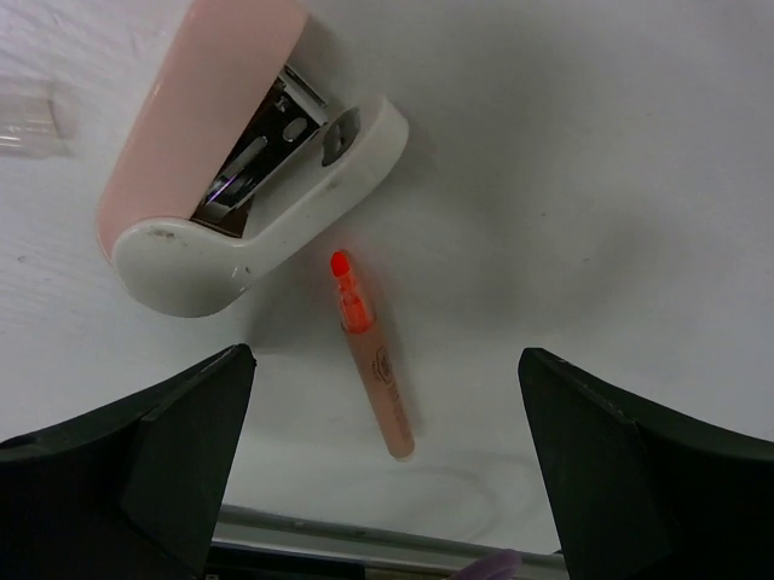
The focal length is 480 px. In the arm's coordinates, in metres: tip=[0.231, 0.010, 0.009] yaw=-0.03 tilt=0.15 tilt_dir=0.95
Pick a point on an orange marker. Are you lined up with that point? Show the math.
Orange marker: at (360, 326)
Spot straight below the gripper: (383, 354)
Offset right in the image ≈ -0.006 m
Offset up in the image ≈ 0.016 m
Image right, in the arm's axes = (cos(yaw), sin(yaw)) = (cos(-0.03), sin(-0.03)) = (1.000, -0.030)
Image up, in the arm's axes = (-sin(yaw), cos(yaw)) = (0.030, 1.000)
Move = offset right · image right + offset up · image up = -0.006 · (1.000, -0.030) + 0.016 · (0.030, 1.000) = (-0.006, 0.016) m
New position = tip + move = (0.231, 0.010) + (-0.006, 0.016) = (0.225, 0.026) m
Distance to move = √((-0.006)² + 0.016²) = 0.017 m
Lined up (within 0.02 m)? 0.017 < 0.02, so yes
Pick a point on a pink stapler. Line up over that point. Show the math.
Pink stapler: at (235, 169)
Spot straight below the gripper: (383, 354)
Offset right in the image ≈ -0.027 m
Offset up in the image ≈ 0.074 m
Image right, in the arm's axes = (cos(yaw), sin(yaw)) = (cos(-0.03), sin(-0.03)) = (1.000, -0.030)
Image up, in the arm's axes = (-sin(yaw), cos(yaw)) = (0.030, 1.000)
Move = offset right · image right + offset up · image up = -0.027 · (1.000, -0.030) + 0.074 · (0.030, 1.000) = (-0.025, 0.075) m
New position = tip + move = (0.231, 0.010) + (-0.025, 0.075) = (0.206, 0.085) m
Distance to move = √((-0.025)² + 0.075²) = 0.079 m
Lined up before the move (within 0.02 m)? 0.079 ≥ 0.02, so no
